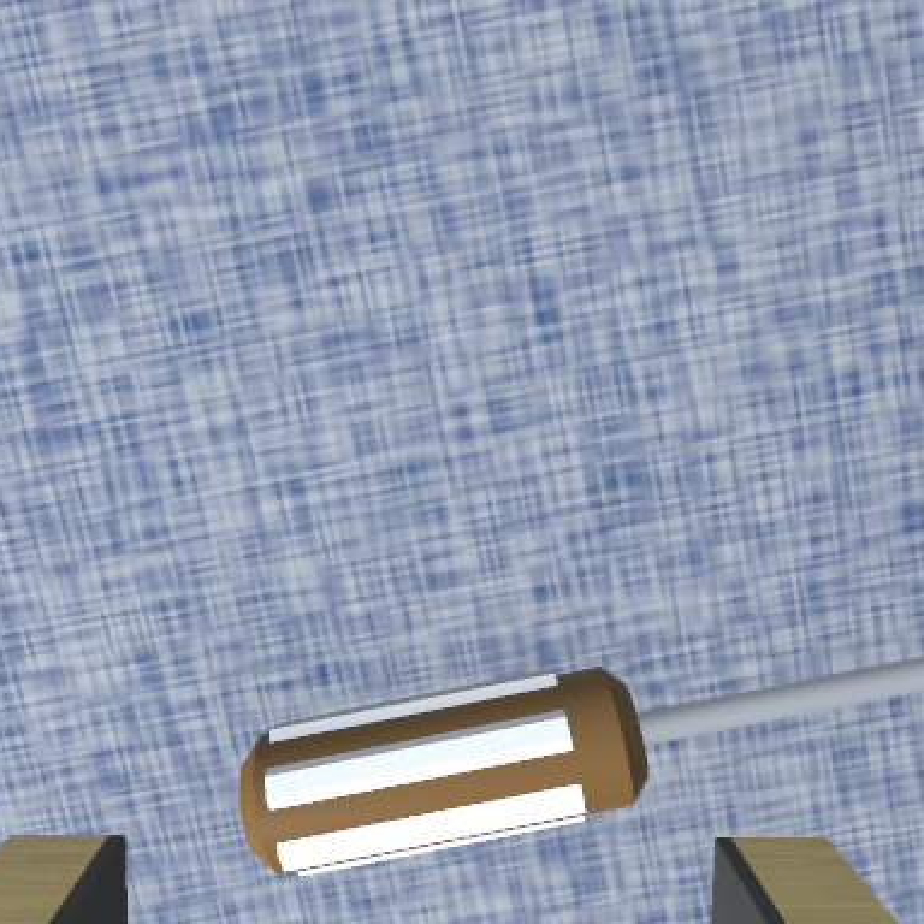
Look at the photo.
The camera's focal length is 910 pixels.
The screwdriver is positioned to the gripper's right.
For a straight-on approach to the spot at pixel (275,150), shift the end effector 21 millimeters left and 97 millimeters up.
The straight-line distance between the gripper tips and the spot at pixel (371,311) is 79 millimeters.
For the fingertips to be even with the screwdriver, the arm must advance 9 millimeters.
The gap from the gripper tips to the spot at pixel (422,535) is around 49 millimeters.
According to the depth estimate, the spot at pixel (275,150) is 132 millimeters from the camera.
